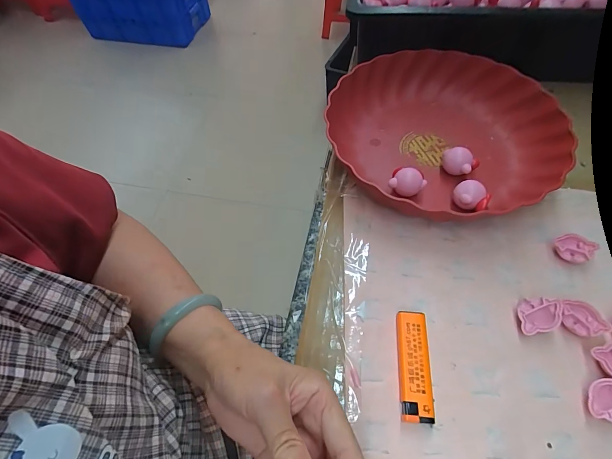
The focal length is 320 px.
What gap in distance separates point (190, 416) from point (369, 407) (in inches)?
6.05

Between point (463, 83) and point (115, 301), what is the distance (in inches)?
18.07

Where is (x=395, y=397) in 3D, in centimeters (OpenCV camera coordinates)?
(6.9, 12.9, 24.6)

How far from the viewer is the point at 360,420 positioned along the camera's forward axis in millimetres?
240

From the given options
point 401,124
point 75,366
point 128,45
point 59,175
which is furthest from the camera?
point 128,45

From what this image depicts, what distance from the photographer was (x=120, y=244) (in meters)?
0.28

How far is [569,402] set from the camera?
239 mm

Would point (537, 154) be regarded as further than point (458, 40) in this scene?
No

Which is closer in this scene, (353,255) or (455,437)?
(455,437)

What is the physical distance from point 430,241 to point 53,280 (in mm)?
297

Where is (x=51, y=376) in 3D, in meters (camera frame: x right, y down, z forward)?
(-0.126, 0.073, 0.159)

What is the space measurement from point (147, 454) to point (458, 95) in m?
0.49

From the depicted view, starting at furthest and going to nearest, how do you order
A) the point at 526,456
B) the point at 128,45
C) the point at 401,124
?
1. the point at 128,45
2. the point at 401,124
3. the point at 526,456

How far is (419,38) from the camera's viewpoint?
450mm

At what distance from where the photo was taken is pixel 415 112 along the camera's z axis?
427 mm

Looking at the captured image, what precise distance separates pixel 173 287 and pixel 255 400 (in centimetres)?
12.6

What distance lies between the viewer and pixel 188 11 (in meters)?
2.00

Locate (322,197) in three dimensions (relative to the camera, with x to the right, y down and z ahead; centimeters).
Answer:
(1.8, -3.5, 35.5)

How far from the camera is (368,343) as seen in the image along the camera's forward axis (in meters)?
0.27

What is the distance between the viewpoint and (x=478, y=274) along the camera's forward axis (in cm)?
30.0

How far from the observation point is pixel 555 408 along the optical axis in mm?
238

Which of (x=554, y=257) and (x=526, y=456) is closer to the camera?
(x=526, y=456)

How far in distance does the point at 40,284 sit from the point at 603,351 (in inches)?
15.16
